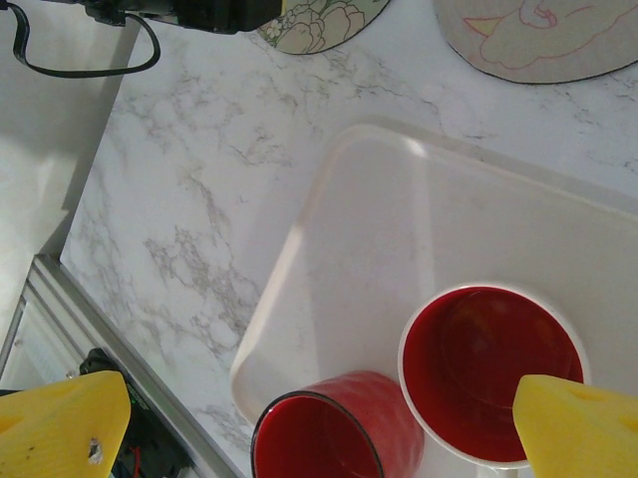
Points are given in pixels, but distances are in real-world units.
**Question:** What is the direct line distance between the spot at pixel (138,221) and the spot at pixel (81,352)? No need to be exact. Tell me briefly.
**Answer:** About 20 centimeters apart.

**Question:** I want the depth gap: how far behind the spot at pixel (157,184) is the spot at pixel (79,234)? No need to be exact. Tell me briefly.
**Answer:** The spot at pixel (79,234) sits 8 centimeters further back.

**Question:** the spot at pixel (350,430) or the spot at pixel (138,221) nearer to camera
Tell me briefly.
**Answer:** The spot at pixel (350,430) is the nearer one.

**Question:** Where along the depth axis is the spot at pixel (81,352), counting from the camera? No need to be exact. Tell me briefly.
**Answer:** About 50 centimeters.

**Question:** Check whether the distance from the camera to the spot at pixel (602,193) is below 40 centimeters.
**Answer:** yes

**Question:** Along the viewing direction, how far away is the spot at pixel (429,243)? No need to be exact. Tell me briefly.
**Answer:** The spot at pixel (429,243) sits about 28 centimeters away.

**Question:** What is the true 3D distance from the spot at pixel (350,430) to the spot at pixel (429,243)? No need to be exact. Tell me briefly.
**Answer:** Somewhere around 15 centimeters.

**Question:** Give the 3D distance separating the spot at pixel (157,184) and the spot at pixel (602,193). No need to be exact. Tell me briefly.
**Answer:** Approximately 42 centimeters.

